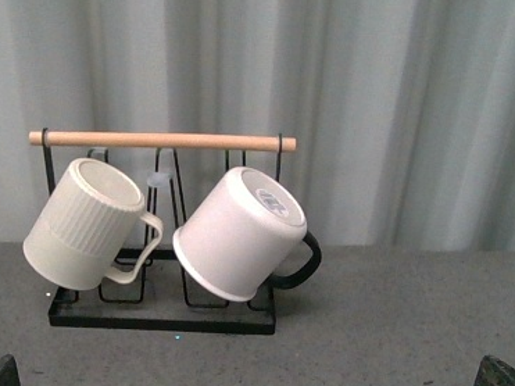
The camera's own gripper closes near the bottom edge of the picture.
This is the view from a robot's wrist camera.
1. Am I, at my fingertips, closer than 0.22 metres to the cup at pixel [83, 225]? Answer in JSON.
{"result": false}
